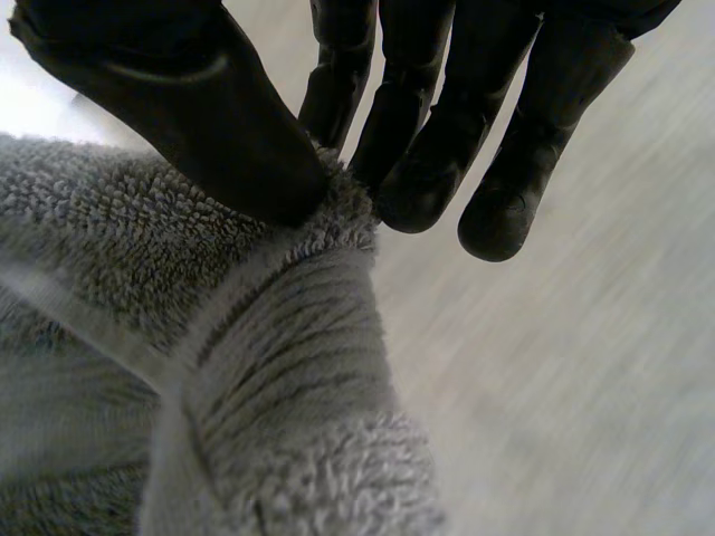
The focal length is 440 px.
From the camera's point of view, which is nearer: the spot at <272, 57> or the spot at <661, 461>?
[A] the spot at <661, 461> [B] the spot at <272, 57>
A
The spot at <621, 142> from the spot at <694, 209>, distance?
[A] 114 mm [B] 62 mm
A
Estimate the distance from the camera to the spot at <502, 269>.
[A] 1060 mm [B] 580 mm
B
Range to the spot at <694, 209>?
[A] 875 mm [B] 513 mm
B
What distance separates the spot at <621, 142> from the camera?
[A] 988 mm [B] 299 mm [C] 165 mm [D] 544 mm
D
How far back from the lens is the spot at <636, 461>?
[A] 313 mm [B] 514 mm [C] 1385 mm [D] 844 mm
B
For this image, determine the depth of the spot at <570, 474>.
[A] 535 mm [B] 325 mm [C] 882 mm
A
